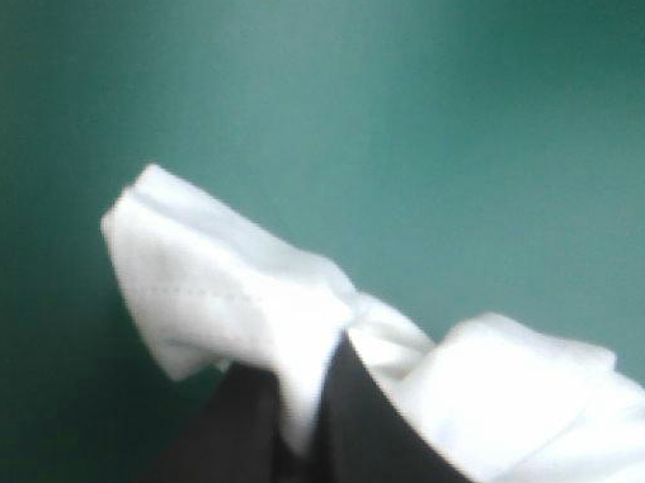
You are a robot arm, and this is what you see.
What distance is there between pixel (255, 356) and pixel (142, 72) in centimetres? Format: JSON

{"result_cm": 15.2}

Which one is more distant from the lens: pixel (28, 440) or pixel (255, 356)? Format: JSON

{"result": "pixel (28, 440)"}

how far between pixel (15, 340) and pixel (268, 22)
Answer in centimetres. Format: JSON

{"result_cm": 14.2}

